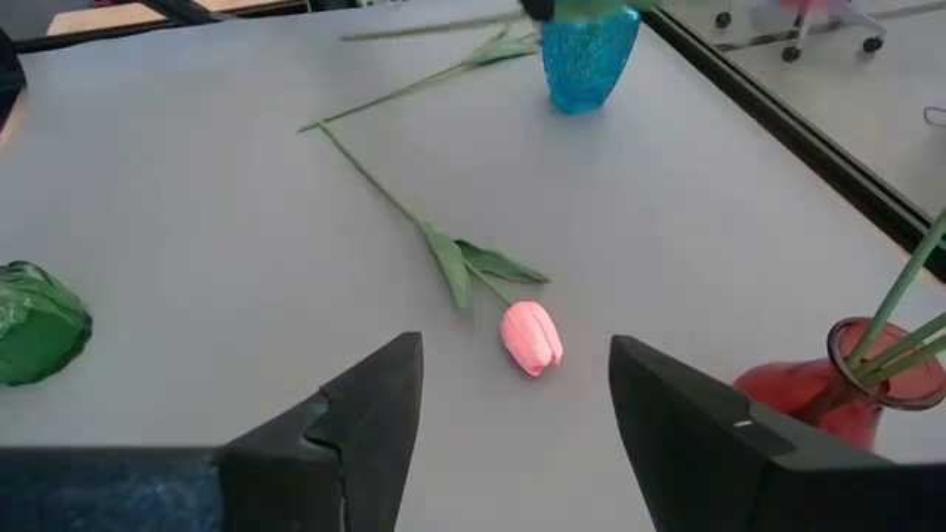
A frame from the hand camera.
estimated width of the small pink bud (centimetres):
3
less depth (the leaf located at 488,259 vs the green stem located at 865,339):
green stem
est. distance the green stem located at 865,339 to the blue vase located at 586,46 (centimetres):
30
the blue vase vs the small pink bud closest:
small pink bud
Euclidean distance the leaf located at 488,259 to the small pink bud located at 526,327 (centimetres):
8
